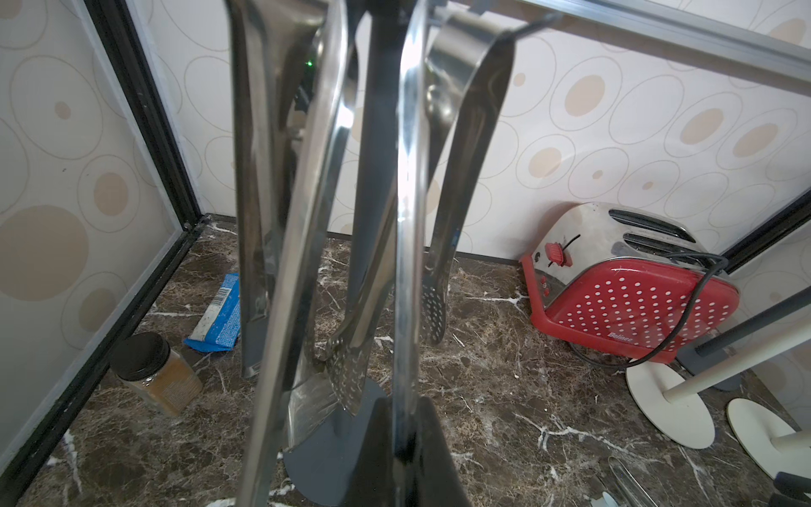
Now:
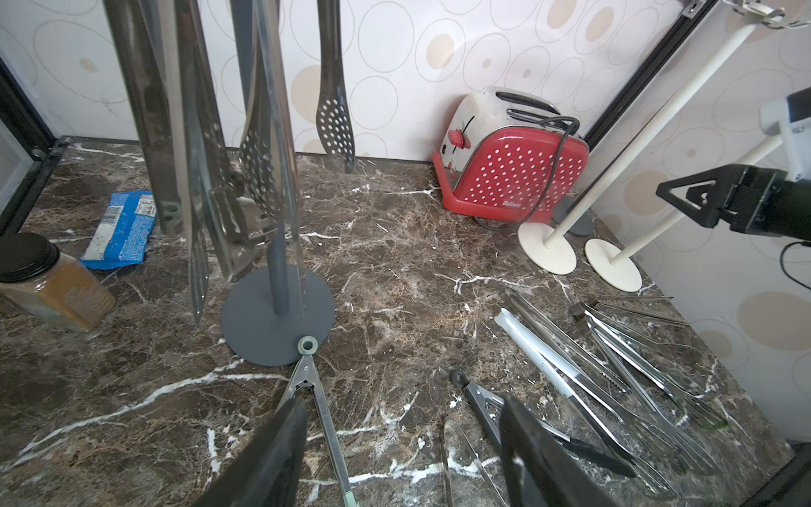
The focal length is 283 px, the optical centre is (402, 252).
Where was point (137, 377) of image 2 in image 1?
[198, 481]
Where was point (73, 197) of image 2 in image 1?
[199, 273]
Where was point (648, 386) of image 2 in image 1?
out of view
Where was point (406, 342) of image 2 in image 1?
out of view
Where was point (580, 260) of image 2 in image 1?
[720, 430]
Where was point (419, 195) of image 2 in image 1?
[503, 304]
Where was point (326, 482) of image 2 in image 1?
out of view
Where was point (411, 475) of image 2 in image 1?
out of view
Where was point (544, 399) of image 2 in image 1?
out of view
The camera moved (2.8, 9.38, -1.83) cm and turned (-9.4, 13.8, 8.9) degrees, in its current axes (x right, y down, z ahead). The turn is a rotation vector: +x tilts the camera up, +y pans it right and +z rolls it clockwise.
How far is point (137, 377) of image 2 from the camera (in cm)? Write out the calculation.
In image 1: (198, 481)
Lens distortion: small, but non-square pixels can throw off triangulation
Depth ≈ 30.0 cm
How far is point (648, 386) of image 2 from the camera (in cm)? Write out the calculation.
In image 1: out of view, so can't triangulate
Depth ≈ 48.0 cm
